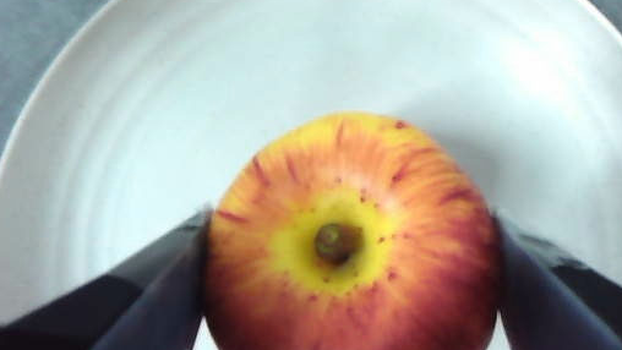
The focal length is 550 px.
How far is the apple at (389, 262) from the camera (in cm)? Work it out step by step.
Actual size ≈ 5.9 cm
Opposite edges: (207, 262), (498, 262)
Size in pixels = 498 − 207 = 291 px
Distance from the camera = focal length × actual size ÷ size in pixels = 550 × 5.9 ÷ 291 = 11.2 cm
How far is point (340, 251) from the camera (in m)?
0.106
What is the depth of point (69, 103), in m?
0.180
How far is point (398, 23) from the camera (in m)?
0.179
